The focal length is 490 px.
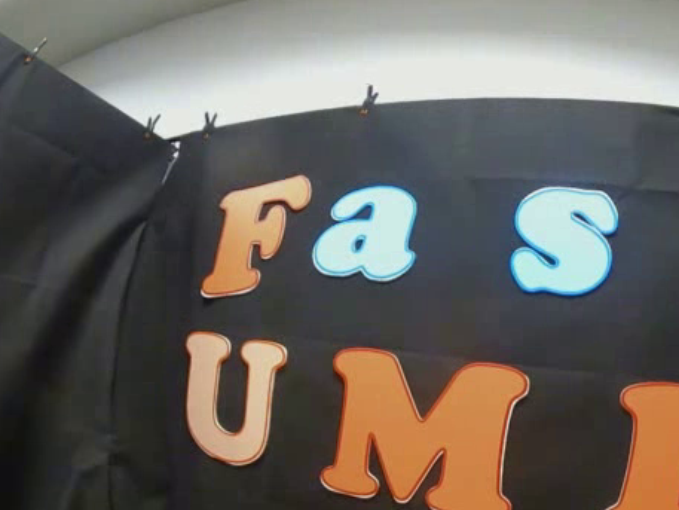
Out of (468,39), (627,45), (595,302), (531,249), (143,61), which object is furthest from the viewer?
(143,61)

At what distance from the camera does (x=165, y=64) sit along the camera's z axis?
2010mm

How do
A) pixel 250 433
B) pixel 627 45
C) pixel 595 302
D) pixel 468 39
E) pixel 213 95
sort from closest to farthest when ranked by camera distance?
pixel 595 302 → pixel 250 433 → pixel 627 45 → pixel 468 39 → pixel 213 95

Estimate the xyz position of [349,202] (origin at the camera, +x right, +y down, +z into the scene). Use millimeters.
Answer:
(18, -129, 1053)

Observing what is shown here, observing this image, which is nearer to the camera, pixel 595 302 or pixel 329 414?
pixel 595 302

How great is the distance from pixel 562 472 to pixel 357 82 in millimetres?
1239

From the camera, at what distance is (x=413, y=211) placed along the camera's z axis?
3.183 feet

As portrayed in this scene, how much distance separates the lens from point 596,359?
674 millimetres

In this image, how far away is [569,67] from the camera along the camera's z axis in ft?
3.519

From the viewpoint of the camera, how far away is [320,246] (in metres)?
1.035

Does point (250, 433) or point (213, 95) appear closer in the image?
point (250, 433)

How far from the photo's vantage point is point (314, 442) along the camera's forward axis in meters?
0.842

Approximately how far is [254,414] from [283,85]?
112.7cm

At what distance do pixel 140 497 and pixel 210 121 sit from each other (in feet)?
4.124

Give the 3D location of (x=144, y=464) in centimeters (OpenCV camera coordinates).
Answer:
(-51.5, 53.1, 102.6)

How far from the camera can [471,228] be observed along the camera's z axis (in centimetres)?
89.1

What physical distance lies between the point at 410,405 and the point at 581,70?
100.5 cm

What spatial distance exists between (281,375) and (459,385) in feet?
1.195

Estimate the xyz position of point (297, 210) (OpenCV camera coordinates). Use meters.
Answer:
(-0.098, -0.118, 1.117)

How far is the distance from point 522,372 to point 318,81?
115.4 centimetres

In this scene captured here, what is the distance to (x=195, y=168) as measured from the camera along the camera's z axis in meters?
1.391

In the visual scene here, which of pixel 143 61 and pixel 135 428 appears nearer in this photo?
pixel 135 428

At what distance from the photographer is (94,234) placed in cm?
119.1
